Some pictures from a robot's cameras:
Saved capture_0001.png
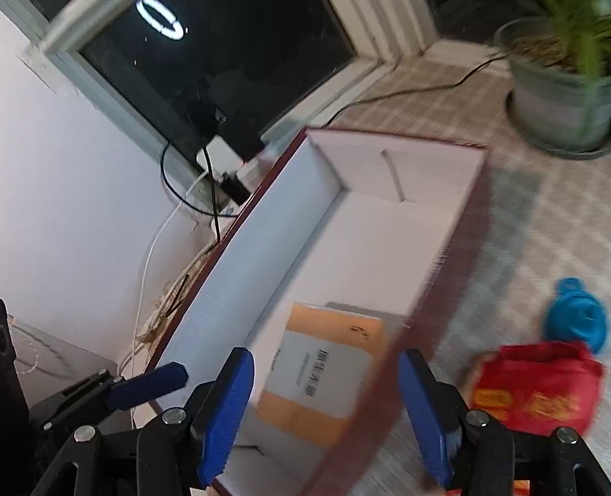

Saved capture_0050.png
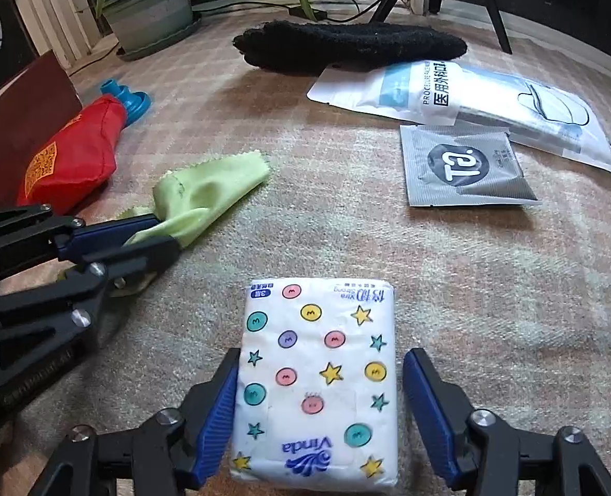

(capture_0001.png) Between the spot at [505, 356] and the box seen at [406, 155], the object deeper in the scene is the box seen at [406, 155].
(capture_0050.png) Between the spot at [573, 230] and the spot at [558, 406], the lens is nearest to the spot at [558, 406].
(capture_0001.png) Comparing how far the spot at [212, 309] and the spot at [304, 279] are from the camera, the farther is the spot at [304, 279].
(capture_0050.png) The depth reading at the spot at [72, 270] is 4.4 inches.
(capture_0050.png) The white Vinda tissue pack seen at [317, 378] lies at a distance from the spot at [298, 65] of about 9.6 inches.
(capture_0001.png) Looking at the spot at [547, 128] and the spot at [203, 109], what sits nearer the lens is the spot at [547, 128].
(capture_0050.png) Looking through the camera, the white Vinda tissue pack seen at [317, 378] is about 3.7 inches away.
